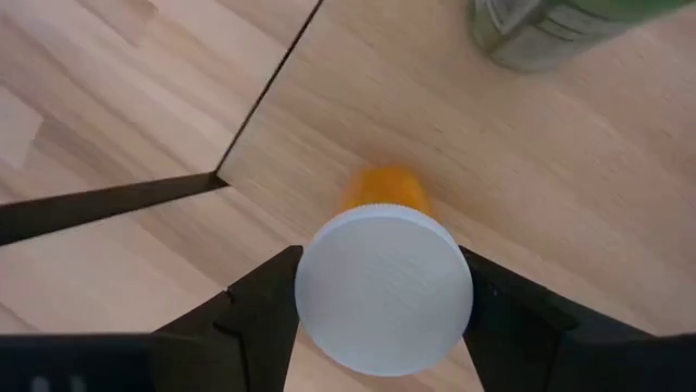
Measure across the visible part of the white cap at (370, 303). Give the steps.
Physical size ≈ 4.4 cm
Edges: (324, 350), (445, 229)
Size in the image = sqrt((445 - 324)^2 + (350 - 229)^2) = 171 px
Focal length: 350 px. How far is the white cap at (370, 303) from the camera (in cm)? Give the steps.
Distance = focal length * physical size / size in the image = 350 * 4.4 / 171 = 9.0 cm
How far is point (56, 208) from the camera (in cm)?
8.6
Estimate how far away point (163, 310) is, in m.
0.23
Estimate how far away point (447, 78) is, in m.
0.15
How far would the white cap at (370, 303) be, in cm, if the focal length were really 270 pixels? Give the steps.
Distance = focal length * physical size / size in the image = 270 * 4.4 / 171 = 6.9 cm
